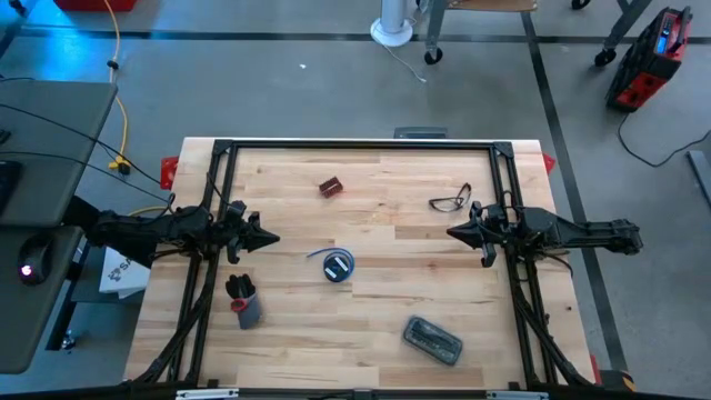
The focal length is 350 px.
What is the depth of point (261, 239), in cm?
86.8
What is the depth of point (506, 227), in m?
0.808
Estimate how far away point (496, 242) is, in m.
0.869
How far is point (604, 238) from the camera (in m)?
0.873
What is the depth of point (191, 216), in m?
0.791
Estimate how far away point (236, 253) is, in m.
0.794
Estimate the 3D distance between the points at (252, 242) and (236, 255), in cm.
8.1
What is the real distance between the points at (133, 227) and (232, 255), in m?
0.283
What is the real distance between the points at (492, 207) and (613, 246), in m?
0.372
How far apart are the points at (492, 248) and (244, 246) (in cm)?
58.2
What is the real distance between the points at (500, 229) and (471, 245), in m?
0.095
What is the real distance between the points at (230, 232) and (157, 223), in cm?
19.0
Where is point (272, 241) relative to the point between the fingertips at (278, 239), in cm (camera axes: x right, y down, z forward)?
-1.3, 0.5, -0.5
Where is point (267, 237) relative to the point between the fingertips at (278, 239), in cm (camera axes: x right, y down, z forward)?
-2.4, -0.7, -1.4
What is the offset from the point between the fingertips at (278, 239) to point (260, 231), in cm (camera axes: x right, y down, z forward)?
-4.4, -1.9, 0.0
